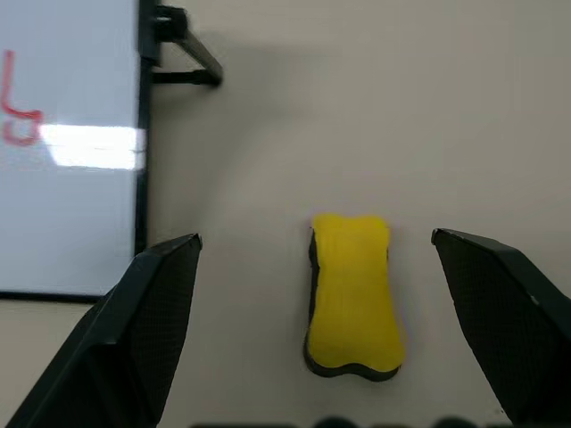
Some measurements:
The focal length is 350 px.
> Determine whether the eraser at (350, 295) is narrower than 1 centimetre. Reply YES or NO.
NO
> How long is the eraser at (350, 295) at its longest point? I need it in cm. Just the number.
6.8
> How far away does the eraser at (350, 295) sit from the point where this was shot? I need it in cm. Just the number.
14.8
